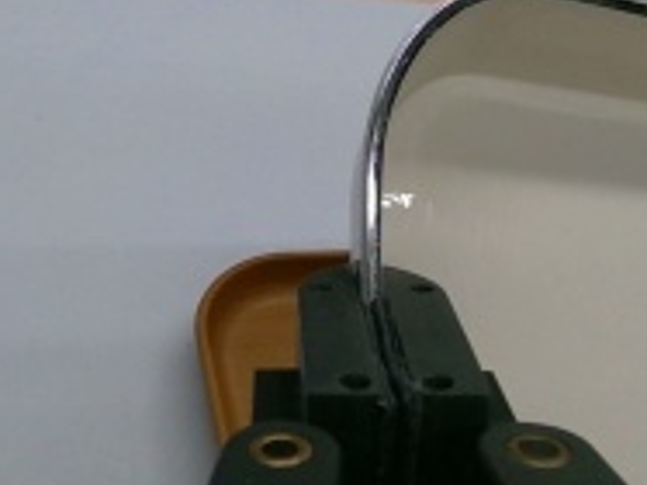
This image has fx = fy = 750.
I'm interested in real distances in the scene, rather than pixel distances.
how far between the point at (344, 84) and the point at (39, 479)
Answer: 0.239 metres
please estimate depth for the point at (344, 84)
Answer: 0.359 metres
Tell which is farther away: the point at (371, 39) or the point at (472, 157).
Answer: The point at (371, 39)
